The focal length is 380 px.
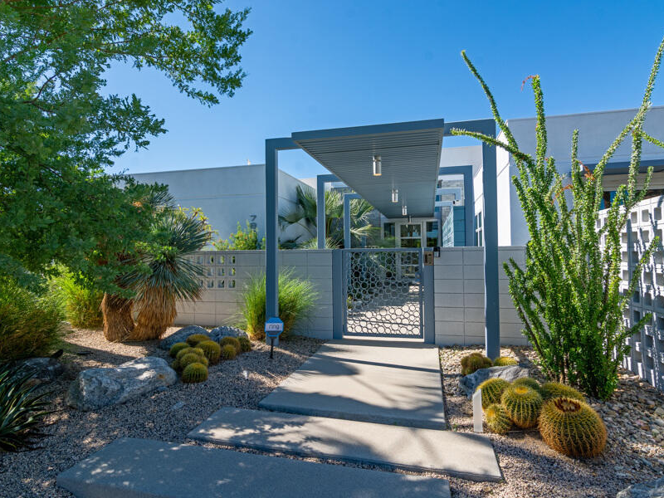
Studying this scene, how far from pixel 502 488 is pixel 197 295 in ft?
16.1

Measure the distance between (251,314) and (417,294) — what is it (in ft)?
8.54

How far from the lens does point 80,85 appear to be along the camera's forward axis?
2412mm

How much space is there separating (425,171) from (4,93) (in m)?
5.87

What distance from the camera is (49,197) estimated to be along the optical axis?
2363mm

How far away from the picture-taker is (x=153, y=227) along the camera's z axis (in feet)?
12.1

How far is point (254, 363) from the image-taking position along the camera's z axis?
4.73m

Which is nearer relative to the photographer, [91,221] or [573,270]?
[91,221]

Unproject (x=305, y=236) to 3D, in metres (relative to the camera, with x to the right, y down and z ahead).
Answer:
(-1.04, -0.47, 14.84)

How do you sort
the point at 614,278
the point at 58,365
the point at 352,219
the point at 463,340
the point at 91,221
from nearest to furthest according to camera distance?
the point at 91,221, the point at 614,278, the point at 58,365, the point at 463,340, the point at 352,219

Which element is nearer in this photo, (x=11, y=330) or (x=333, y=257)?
(x=11, y=330)

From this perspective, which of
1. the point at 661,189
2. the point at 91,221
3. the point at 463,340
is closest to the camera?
the point at 91,221

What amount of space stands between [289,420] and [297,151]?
4.01m

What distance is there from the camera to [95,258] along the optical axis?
10.5 feet

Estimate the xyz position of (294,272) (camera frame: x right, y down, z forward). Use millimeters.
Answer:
(-620, 390, 6306)

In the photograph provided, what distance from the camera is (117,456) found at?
2.49 meters

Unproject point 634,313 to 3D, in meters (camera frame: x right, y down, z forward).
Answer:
(3.20, 0.68, 3.99)

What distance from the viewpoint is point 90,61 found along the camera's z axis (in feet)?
8.67

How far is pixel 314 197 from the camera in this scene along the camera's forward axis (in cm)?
1430

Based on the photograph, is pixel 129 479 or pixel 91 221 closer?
pixel 129 479

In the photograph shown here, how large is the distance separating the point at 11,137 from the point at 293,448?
100 inches

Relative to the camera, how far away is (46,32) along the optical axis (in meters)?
3.40

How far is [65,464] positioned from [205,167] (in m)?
12.1
